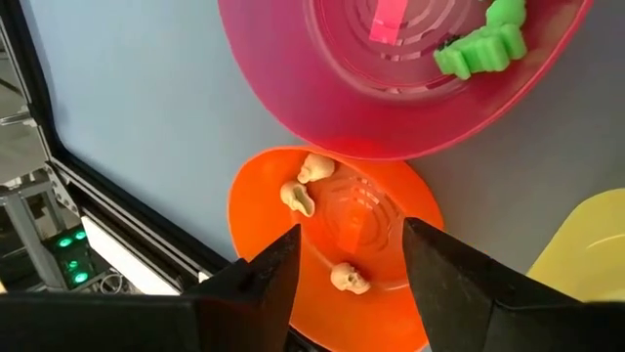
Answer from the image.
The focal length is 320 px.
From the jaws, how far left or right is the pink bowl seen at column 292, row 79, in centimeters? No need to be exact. 2 to the left
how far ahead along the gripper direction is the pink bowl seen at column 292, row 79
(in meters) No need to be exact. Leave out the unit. 0.05
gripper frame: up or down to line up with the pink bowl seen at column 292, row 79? up
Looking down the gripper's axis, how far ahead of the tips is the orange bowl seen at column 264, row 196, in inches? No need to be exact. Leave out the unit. 3
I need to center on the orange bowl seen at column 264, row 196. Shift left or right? left
